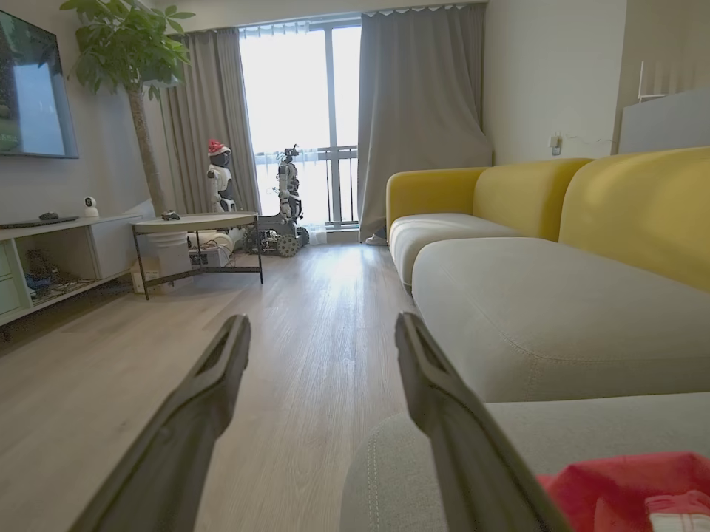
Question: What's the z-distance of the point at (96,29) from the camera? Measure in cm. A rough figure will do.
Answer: Maybe 226 cm.

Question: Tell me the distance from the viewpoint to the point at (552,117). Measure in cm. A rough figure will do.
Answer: It's roughly 231 cm from the lens.

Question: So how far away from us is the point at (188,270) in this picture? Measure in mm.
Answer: The camera is 2342 mm from the point at (188,270).

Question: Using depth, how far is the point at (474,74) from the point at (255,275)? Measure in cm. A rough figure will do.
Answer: My estimate is 275 cm.

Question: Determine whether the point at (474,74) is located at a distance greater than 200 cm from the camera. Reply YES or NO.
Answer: YES

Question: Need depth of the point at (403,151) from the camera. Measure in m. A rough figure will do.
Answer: Depth: 3.50 m.

